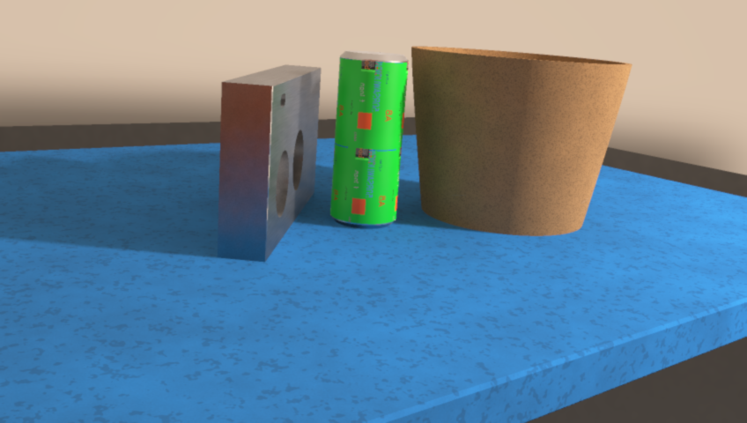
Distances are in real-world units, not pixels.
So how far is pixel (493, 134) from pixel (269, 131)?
18.9 centimeters.
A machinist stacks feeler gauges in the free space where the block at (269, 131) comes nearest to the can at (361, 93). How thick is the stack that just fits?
2.6 centimeters.
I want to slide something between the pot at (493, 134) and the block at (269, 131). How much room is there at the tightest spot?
8.1 centimeters.
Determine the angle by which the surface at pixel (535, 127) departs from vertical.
9°.
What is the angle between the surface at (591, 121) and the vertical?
8°.
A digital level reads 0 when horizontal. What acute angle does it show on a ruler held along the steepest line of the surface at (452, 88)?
82°.
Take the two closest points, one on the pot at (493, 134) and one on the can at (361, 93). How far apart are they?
1.9 centimeters.
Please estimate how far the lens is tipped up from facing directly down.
76°.
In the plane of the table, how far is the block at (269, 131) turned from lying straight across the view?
86°.
